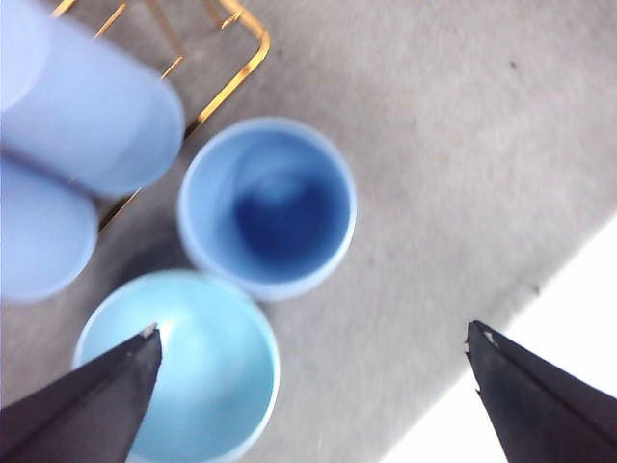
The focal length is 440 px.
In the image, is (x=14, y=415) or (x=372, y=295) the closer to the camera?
(x=14, y=415)

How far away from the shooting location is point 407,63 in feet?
1.021

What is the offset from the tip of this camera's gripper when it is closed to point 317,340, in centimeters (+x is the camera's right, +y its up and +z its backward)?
(0.0, -4.8, -19.0)

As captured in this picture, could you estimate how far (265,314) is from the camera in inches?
12.33

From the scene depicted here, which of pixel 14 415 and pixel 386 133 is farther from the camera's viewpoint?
pixel 386 133

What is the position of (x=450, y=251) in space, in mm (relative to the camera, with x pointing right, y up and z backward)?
(96, -14, -311)

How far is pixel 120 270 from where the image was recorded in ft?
1.037

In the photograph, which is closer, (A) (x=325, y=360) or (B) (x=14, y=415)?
(B) (x=14, y=415)

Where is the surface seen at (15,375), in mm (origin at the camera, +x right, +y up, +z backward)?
(-219, -105, -319)

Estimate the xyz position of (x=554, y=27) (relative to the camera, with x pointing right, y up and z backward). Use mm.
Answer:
(168, 144, -309)

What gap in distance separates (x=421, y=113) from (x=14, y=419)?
29.1cm

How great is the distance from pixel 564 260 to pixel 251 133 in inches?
9.15

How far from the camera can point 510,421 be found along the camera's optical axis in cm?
10.0

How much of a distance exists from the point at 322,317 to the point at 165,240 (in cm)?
12.6

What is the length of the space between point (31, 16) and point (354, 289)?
23.5 centimetres

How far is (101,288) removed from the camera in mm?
317

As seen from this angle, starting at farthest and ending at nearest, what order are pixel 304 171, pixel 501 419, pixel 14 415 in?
1. pixel 304 171
2. pixel 501 419
3. pixel 14 415

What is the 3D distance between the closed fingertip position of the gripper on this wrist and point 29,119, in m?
0.147

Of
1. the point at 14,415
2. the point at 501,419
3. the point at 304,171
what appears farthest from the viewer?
the point at 304,171

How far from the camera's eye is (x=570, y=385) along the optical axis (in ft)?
0.280

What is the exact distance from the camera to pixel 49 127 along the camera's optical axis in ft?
0.609

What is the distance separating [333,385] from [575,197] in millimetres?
216

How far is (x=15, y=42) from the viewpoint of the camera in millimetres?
166

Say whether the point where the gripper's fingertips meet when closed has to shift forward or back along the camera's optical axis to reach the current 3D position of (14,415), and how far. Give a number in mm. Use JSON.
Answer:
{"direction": "back", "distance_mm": 44}

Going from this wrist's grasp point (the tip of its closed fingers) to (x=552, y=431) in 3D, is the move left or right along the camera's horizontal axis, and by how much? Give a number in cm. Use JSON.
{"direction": "right", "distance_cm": 4.5}

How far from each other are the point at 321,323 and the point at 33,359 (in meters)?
0.211

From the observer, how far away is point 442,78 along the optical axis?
31.1cm
